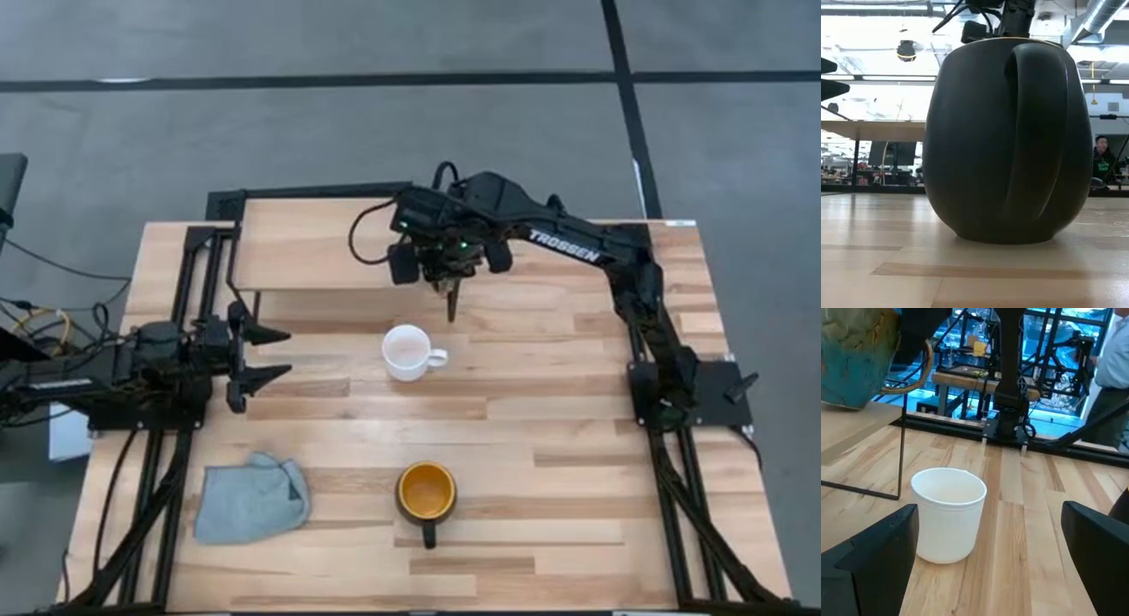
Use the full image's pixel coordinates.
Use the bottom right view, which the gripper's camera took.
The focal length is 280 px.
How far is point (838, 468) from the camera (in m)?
0.512
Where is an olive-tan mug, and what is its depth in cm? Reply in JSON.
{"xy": [849, 355], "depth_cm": 27.4}
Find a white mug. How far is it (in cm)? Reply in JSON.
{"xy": [948, 515], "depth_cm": 28.9}
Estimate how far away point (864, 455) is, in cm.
58.4
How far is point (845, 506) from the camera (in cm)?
40.9
